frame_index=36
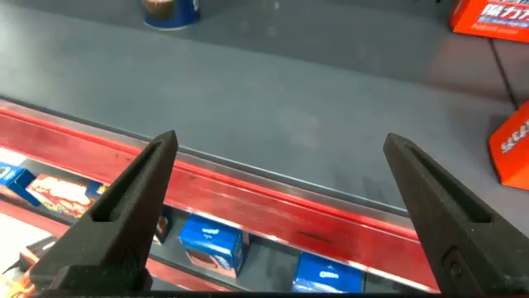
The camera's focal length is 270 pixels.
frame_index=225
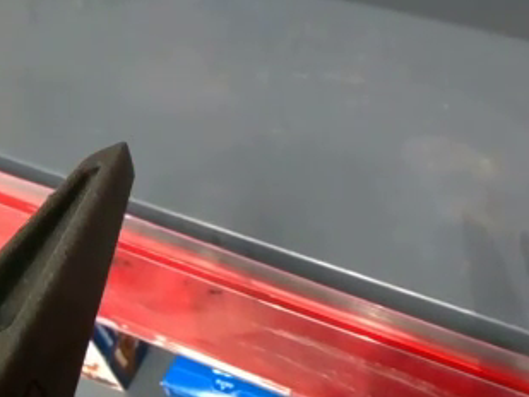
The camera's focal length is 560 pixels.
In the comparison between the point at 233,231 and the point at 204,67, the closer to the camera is the point at 233,231.
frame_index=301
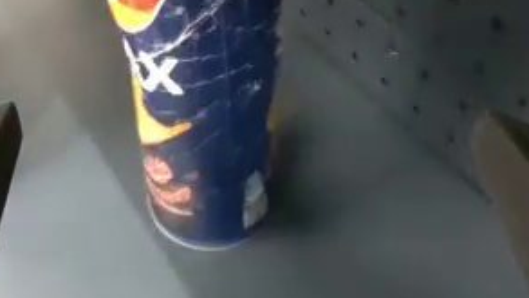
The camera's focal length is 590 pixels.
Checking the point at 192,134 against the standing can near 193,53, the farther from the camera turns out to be the point at 192,134.
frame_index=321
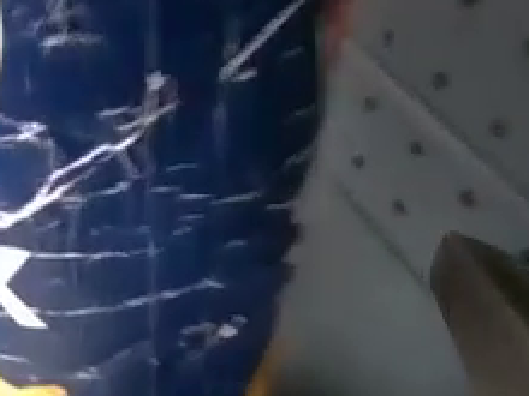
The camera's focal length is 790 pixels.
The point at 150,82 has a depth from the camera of 9 cm.
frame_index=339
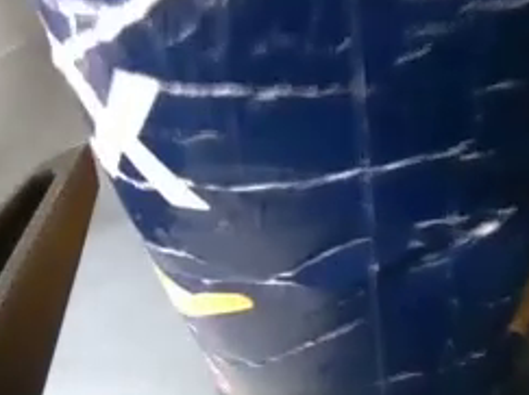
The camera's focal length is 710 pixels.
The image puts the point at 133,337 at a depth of 21 cm.
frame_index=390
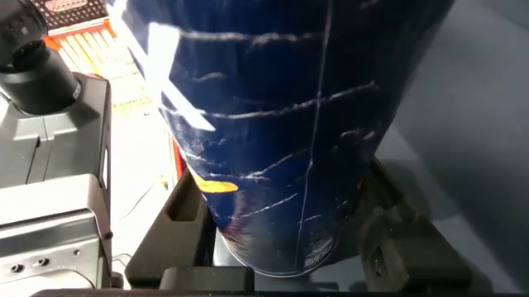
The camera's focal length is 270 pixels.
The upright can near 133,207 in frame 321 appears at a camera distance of 10 cm.
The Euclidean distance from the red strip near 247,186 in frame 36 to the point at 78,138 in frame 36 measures 14 cm.
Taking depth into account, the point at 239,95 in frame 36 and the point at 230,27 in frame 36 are 11 cm apart.
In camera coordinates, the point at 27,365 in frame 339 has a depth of 10 cm.
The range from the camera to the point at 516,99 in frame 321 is 22 cm.
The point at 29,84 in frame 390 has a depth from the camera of 34 cm.
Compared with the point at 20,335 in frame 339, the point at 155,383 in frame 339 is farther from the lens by 10 cm.
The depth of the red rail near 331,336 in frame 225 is 16 cm.
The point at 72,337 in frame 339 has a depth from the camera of 21 cm.
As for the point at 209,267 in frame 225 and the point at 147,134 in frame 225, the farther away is the point at 147,134 in frame 225.
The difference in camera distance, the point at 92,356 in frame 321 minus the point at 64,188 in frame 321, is 2 cm.
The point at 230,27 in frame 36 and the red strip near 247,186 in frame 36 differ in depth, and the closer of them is the red strip near 247,186 in frame 36.
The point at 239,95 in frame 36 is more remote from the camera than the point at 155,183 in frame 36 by 12 cm.
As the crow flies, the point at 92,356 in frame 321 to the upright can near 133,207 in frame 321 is 3 cm.
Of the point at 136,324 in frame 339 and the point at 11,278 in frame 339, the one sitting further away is the point at 136,324 in frame 339.
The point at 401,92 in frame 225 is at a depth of 20 cm.
